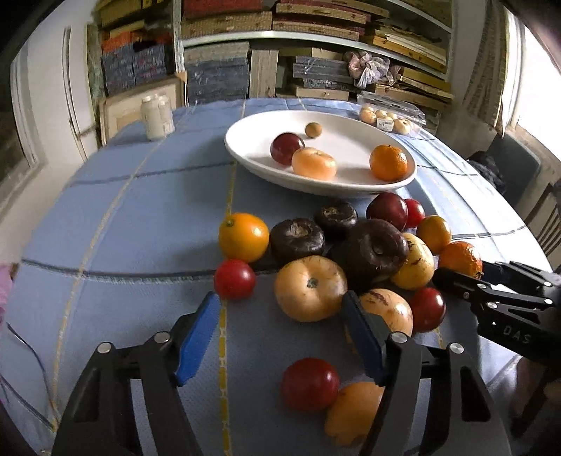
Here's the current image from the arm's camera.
the point at (336, 197) depth estimate	20.3 centimeters
farther from lens, the point at (282, 125) or the point at (359, 261)	The point at (282, 125)
the point at (241, 339) depth (from camera)	12.7 centimeters
measured distance the point at (193, 369) to the point at (183, 347)	1.0 centimeters
real distance the point at (282, 125) to the point at (113, 279)	33.2 centimeters
farthest of the point at (113, 279) and the point at (193, 369)	The point at (113, 279)
depth to the point at (183, 347)	6.6 centimeters
the point at (359, 261) to the point at (336, 197) dist	9.3 centimeters
